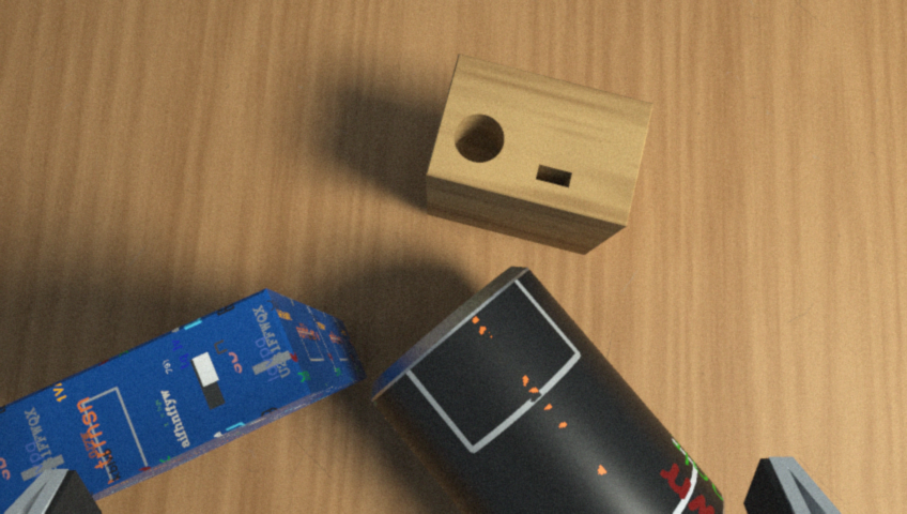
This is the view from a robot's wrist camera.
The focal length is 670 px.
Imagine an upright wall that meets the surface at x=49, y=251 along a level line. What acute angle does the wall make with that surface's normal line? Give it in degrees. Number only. 0
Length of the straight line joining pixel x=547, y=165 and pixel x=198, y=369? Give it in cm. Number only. 13.1
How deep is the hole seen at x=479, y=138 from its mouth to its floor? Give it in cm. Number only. 2.0
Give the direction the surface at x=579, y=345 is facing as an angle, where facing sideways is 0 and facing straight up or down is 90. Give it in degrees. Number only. 37
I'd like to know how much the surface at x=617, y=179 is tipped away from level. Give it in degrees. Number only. 0
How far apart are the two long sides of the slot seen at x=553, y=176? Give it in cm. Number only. 0.5
